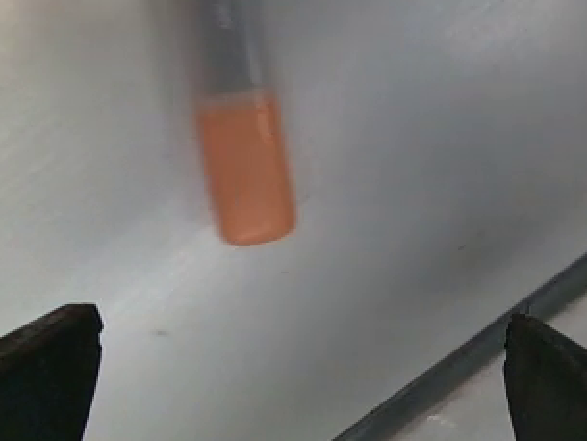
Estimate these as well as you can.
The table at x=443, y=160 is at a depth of two hundred forty millimetres.
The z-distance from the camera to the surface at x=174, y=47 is two hundred thirteen millimetres.
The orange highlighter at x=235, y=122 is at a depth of two hundred ten millimetres.
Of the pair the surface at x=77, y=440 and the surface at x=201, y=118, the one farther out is the surface at x=201, y=118.
